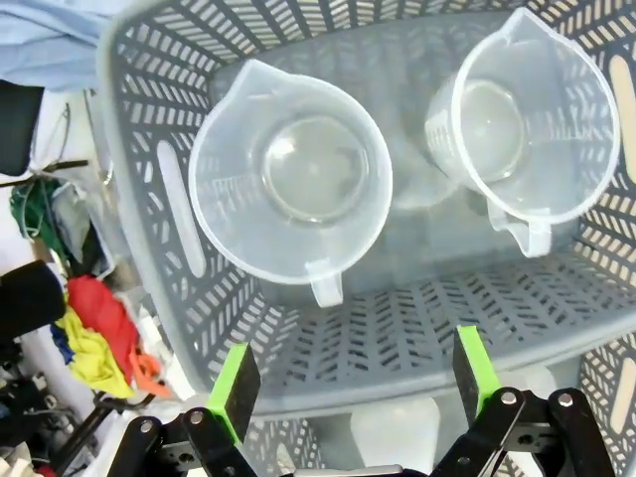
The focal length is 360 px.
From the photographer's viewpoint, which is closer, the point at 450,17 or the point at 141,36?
the point at 141,36

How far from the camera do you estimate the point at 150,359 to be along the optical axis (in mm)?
1245

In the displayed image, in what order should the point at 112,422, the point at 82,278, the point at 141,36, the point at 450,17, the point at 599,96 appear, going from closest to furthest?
the point at 599,96 < the point at 141,36 < the point at 450,17 < the point at 82,278 < the point at 112,422

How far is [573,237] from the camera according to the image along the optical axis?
0.837 ft

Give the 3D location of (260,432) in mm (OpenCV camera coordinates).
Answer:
(-43, 135, 233)

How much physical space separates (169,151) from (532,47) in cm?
21.0

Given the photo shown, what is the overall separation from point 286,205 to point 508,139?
0.181m

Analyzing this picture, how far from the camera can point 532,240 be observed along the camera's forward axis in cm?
17.2

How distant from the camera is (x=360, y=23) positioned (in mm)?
230

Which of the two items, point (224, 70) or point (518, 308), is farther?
point (224, 70)

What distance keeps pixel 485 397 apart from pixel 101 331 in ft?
4.527

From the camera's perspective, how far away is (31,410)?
4.417 feet

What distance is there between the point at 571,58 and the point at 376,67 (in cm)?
14.7

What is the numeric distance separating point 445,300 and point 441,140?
0.112 metres

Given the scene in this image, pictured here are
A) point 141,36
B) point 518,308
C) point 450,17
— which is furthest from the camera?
point 450,17

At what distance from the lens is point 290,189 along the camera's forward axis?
275 millimetres

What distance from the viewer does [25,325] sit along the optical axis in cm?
87.1

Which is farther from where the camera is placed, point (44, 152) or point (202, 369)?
point (44, 152)

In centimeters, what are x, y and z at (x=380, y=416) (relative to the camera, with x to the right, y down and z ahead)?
(5.1, 14.7, 28.2)

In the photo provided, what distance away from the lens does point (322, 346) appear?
0.224 metres

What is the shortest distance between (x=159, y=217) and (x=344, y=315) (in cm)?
14.7

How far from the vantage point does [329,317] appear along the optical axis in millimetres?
263

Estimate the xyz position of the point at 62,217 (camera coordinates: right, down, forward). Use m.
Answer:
(-0.971, -0.103, 1.115)
